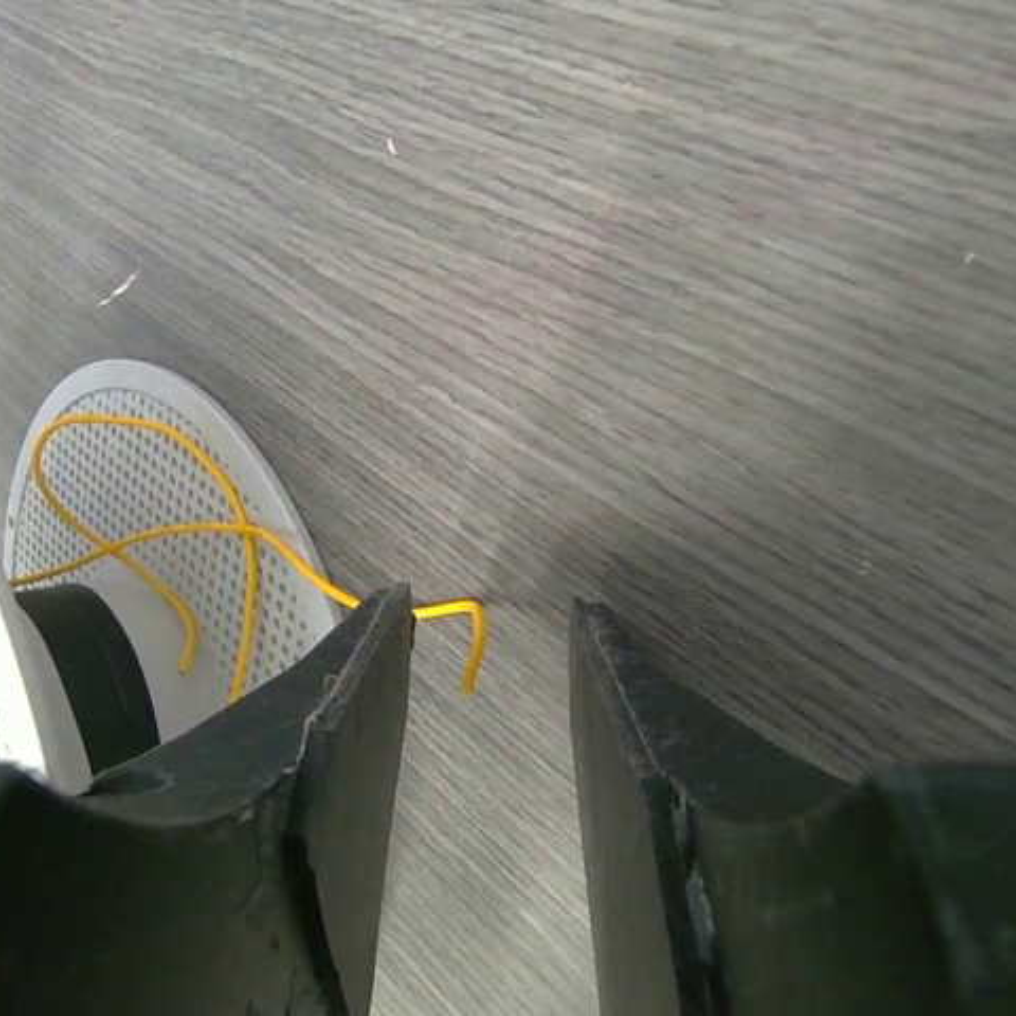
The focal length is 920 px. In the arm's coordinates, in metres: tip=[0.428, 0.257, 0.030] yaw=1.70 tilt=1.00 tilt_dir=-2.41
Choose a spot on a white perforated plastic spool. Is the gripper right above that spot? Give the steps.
White perforated plastic spool: at (128, 481)
Spot straight below the gripper: (539, 601)
Gap right in the image ≈ -0.148 m
Gap up in the image ≈ 0.012 m
Image right, in the arm's axes = (cos(yaw), sin(yaw)) = (cos(1.70), sin(1.70)) = (-0.129, 0.992)
Image up, in the arm's axes = (-sin(yaw), cos(yaw)) = (-0.992, -0.129)
Move = gap right · image right + gap up · image up = -0.148 · (-0.129, 0.992) + 0.012 · (-0.992, -0.129) = (0.007, -0.148) m
New position = tip + move = (0.428, 0.257) + (0.007, -0.148) = (0.435, 0.109) m
Length of the move = √(0.007² + (-0.148)²) = 0.148 m
Lined up (within 0.02 m)? 0.148 ≥ 0.02, so no
